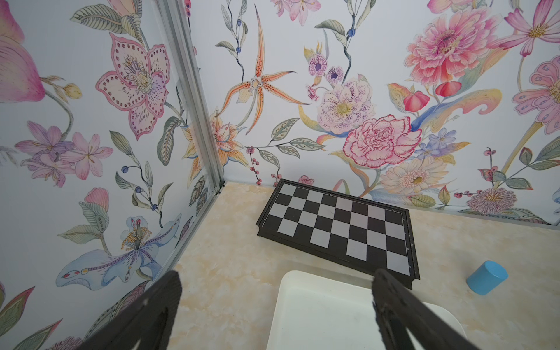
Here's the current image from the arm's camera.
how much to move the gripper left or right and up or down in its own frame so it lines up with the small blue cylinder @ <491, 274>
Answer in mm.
350mm right; 198mm down
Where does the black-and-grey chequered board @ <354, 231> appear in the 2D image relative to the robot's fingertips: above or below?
above
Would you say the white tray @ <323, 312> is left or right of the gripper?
right
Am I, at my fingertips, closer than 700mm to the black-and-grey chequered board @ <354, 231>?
yes
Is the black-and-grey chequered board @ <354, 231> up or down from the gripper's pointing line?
down
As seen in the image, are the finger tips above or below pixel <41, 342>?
above
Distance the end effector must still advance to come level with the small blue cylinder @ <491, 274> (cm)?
15.2cm
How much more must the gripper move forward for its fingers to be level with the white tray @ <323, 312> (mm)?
132mm
